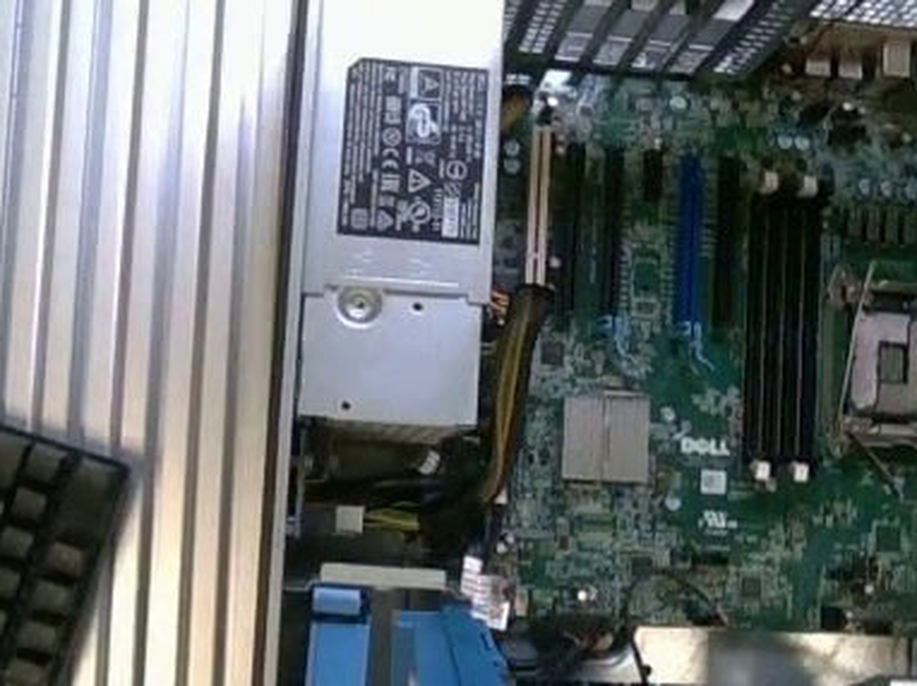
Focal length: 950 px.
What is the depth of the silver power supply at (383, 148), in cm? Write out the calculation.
True span ≈ 6.6 cm
Edge pixels: (308, 144), (495, 154)
Apparent span = sqrt((495 - 308)^2 + (154 - 144)^2) = 187 px
Distance from the camera = focal length * true span / apparent span = 950 * 6.6 / 187 = 33.5 cm
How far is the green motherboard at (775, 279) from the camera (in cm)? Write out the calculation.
True span ≈ 28.6 cm
Edge pixels: (775, 87), (775, 629)
Apparent span = 629 - 87 = 542 px
Distance from the camera = focal length * true span / apparent span = 950 * 28.6 / 542 = 50.1 cm
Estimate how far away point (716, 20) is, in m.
0.438
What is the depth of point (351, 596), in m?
0.331
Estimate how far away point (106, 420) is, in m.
0.481
